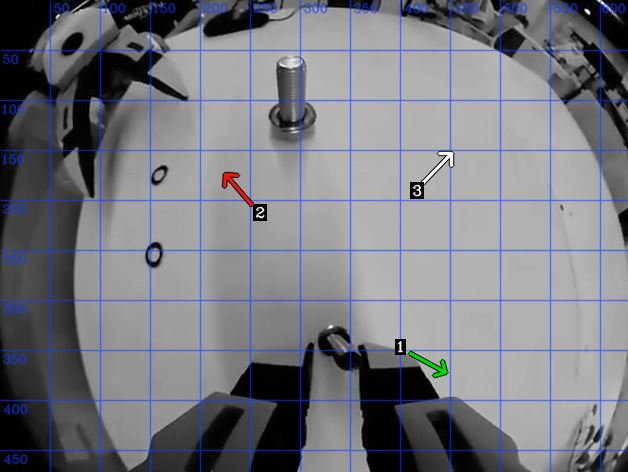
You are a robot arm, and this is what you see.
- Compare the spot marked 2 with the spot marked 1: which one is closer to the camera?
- the spot marked 1
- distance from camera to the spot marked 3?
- approx. 7.1 in
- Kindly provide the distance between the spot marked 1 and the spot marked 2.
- approx. 8.6 in
